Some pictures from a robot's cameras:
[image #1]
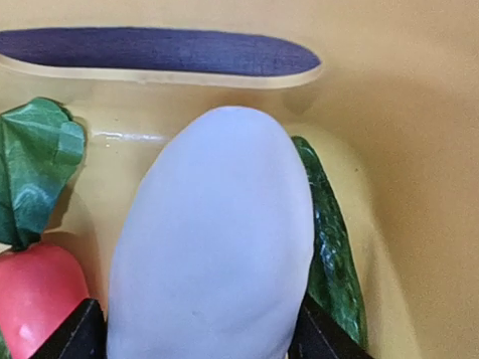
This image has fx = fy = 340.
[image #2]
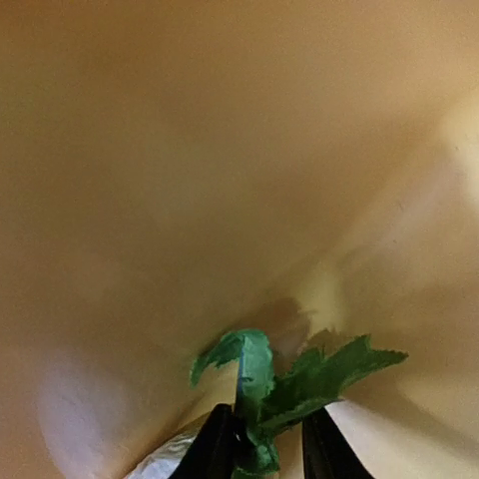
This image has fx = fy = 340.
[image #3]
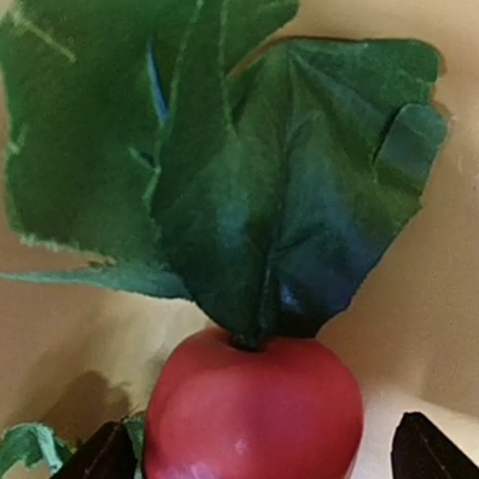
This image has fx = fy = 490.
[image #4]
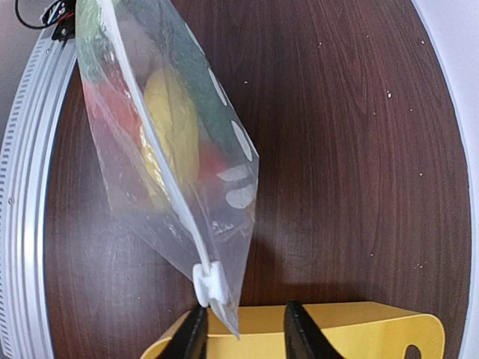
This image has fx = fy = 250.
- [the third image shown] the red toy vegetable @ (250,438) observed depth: 68 millimeters
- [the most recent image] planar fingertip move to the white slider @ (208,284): 13 millimeters left; 25 millimeters up
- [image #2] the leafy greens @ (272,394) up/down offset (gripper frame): 10 millimeters up
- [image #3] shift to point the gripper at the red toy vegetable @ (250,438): 2 millimeters left; 24 millimeters up
